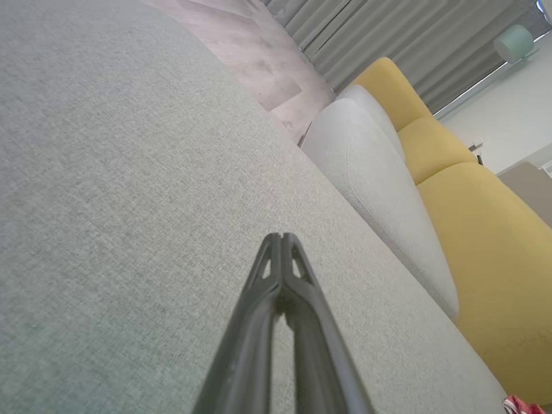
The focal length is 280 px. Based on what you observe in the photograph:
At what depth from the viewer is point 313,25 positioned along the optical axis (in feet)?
10.476

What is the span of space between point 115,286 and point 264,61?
6.808ft

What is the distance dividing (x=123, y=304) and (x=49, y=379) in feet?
0.122

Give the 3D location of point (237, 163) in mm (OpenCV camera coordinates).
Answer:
(-34, -39, 250)

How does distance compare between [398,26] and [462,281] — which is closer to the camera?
[462,281]

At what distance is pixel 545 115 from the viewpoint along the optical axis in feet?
5.730

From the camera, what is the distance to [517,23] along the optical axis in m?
2.724

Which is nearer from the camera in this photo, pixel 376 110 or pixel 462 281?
pixel 462 281

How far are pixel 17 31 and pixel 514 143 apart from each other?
2.356 meters

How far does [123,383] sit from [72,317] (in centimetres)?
3.5

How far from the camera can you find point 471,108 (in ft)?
8.699

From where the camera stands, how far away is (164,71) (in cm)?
25.9

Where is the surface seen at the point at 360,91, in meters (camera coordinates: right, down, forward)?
(0.675, -0.922, 2.249)

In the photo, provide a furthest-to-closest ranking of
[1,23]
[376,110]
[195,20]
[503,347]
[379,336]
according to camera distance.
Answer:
[376,110]
[195,20]
[503,347]
[379,336]
[1,23]

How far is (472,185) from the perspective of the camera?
49.77 inches

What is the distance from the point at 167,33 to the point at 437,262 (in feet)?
2.634

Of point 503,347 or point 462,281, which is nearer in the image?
point 503,347

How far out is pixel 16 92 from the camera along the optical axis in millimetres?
147

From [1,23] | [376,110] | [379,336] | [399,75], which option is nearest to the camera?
[1,23]

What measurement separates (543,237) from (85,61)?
1.182m

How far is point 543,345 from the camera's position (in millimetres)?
630

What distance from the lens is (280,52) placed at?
2.464 m

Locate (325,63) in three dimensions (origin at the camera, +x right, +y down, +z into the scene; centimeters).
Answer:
(58.5, -168.6, 333.4)
